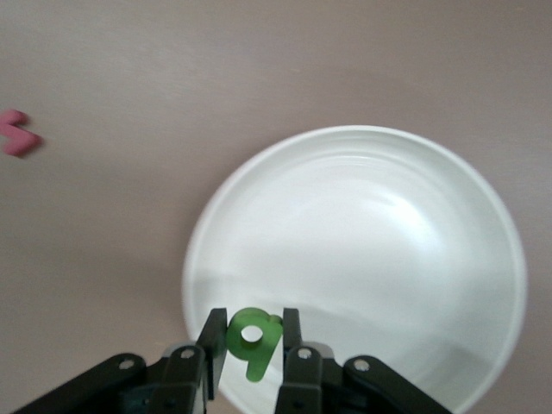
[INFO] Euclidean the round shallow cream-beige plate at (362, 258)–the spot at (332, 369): 10.9 centimetres
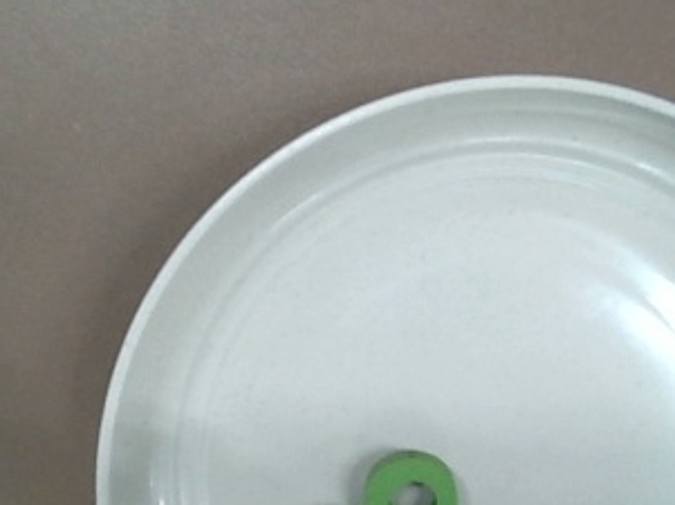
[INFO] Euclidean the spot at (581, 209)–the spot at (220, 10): 10.3 centimetres
